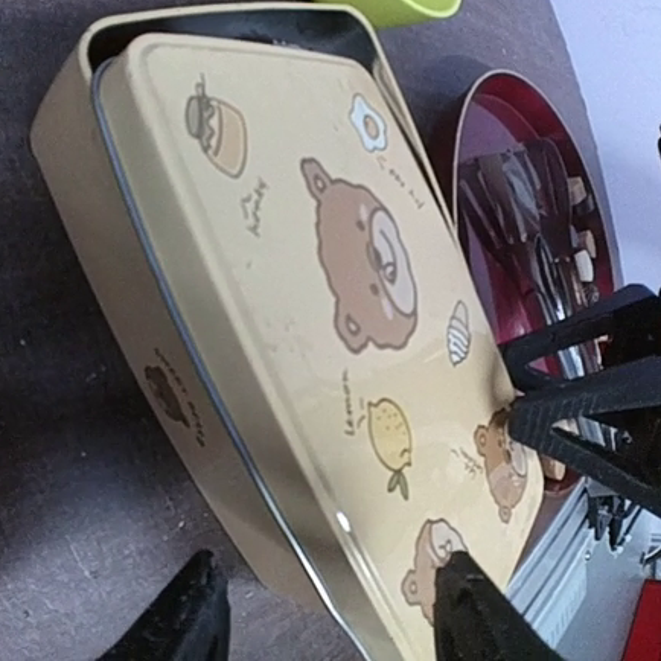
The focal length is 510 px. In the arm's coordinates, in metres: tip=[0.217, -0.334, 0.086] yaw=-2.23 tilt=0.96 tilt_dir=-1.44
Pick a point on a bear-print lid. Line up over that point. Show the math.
Bear-print lid: pixel (305, 258)
Where the gripper would land: (158, 511)
Gap right in the picture ≈ 0.005 m
Gap up in the picture ≈ 0.069 m
Picture right, in the arm's axes = (cos(yaw), sin(yaw)) = (cos(-2.23), sin(-2.23)) = (-0.612, -0.790)
Picture up, in the arm's axes = (-sin(yaw), cos(yaw)) = (0.790, -0.612)
Move = gap right × picture right + gap up × picture up = 0.005 × (-0.612, -0.790) + 0.069 × (0.790, -0.612) = (0.051, -0.046) m
New position = tip + move = (0.217, -0.334) + (0.051, -0.046) = (0.268, -0.380) m
Length of the move = √(0.051² + (-0.046)²) = 0.069 m
Lined up already (within 0.02 m)? 0.069 ≥ 0.02, so no
